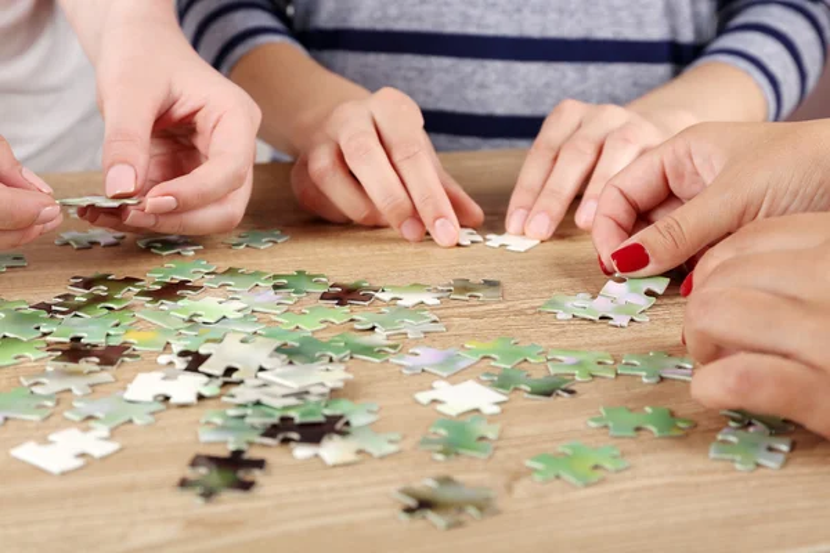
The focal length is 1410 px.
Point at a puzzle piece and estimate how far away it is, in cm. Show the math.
Pixel: (641, 420)
Edges: (589, 419), (693, 425)
Size in pixels = √((693 - 589)² + (425 - 419)²) = 104 px
True size ≈ 2.7 cm
Depth = focal length · true size / size in pixels = 1410 · 2.7 / 104 = 36.6 cm
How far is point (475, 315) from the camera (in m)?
0.426
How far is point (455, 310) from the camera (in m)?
0.430
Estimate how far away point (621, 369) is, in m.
0.391
